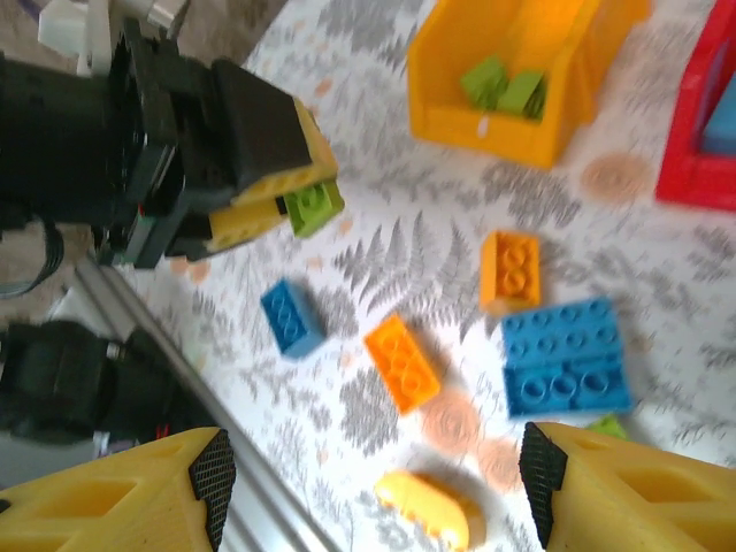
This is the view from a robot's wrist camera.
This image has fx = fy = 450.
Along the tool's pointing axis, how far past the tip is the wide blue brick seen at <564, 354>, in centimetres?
14.0
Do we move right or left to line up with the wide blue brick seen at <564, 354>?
right
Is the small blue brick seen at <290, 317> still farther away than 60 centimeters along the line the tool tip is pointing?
nope
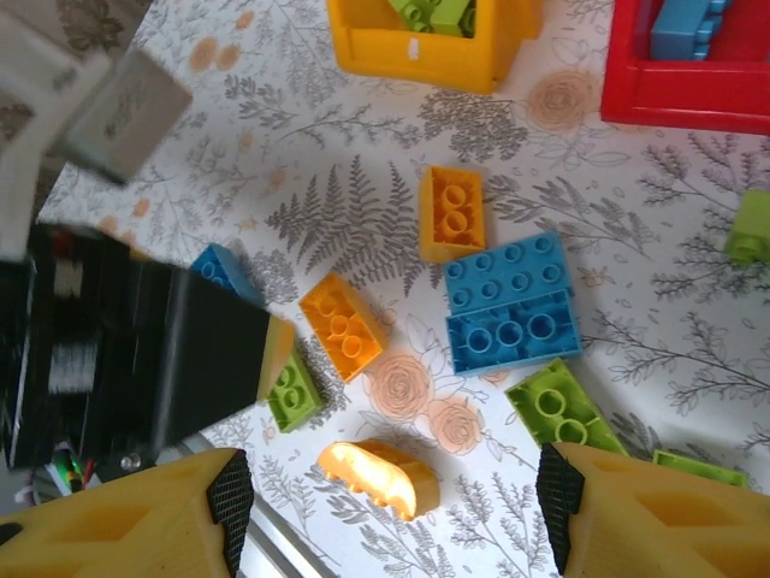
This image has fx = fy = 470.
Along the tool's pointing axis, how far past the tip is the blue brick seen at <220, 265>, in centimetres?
25.6
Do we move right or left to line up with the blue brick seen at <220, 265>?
left
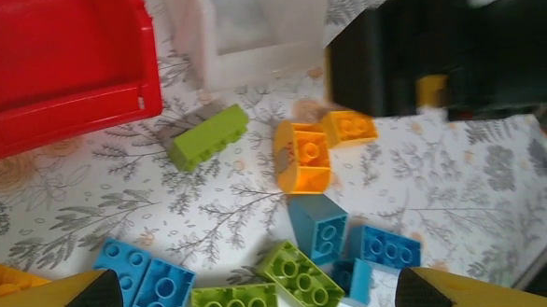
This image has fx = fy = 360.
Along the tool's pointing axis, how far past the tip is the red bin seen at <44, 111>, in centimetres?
14.7
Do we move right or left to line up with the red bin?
left
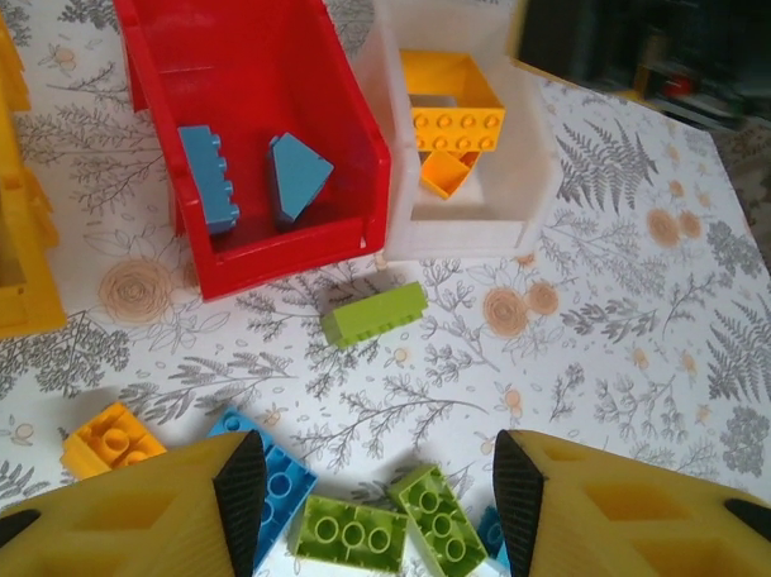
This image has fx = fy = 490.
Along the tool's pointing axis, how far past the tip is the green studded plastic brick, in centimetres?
11.7
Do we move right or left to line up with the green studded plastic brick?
left
